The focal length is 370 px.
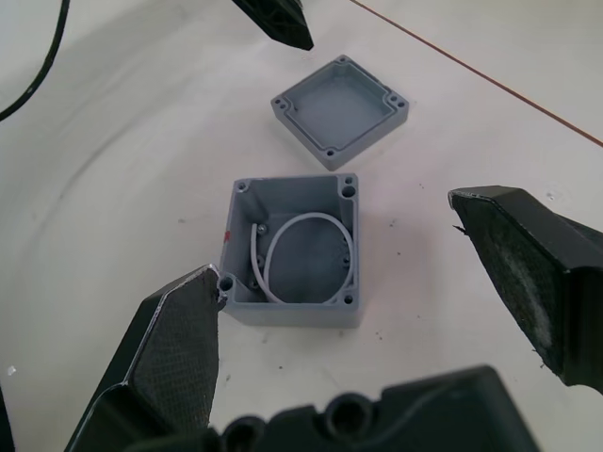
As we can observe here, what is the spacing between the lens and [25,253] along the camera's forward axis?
0.813ft

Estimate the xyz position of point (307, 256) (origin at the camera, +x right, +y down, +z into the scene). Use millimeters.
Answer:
(4, 19, 212)

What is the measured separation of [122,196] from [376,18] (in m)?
0.26

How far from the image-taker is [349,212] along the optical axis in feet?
0.66

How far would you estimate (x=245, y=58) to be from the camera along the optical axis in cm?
30.4

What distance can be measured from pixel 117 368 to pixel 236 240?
133 millimetres

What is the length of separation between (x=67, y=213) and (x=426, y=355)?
0.838 feet

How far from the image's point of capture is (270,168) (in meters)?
0.26

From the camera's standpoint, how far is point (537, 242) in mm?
67

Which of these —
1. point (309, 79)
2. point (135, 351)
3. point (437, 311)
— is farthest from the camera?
point (309, 79)

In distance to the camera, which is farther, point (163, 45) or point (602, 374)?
point (163, 45)

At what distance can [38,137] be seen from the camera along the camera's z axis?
0.29 metres

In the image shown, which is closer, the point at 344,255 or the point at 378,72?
the point at 344,255

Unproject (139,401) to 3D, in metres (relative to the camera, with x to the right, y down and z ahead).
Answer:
(-0.028, 0.031, 0.064)

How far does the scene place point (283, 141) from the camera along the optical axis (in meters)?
0.27

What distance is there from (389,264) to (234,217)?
0.09 m

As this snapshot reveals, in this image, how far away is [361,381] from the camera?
184mm

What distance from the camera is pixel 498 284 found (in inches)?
3.39

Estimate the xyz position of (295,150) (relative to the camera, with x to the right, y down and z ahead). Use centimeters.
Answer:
(-0.4, -5.2, 26.3)

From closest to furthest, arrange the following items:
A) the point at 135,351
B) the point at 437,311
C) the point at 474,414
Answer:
the point at 474,414, the point at 135,351, the point at 437,311

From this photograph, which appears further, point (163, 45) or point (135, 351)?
point (163, 45)

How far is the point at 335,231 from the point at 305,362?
0.08 meters

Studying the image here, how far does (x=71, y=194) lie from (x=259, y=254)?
0.532 ft
